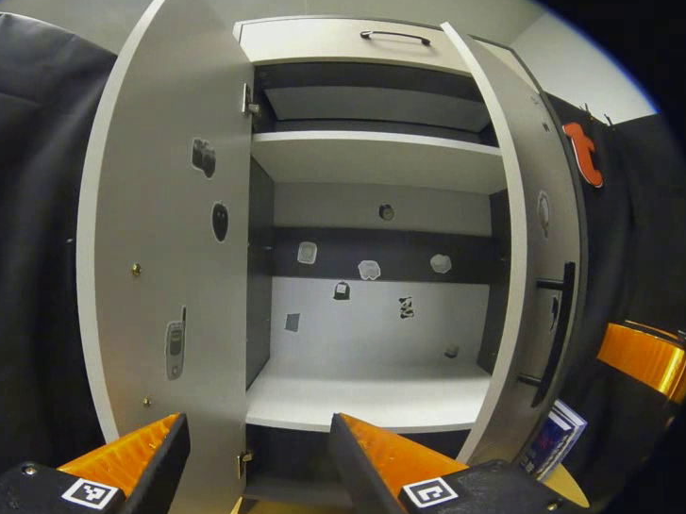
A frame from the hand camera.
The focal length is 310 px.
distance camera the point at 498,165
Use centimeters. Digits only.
45.8
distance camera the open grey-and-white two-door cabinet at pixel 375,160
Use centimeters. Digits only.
49.8
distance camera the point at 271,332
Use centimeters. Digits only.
65.0
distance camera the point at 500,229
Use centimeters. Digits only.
61.0
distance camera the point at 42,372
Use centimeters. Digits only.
35.1
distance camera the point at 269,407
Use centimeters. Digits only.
40.0
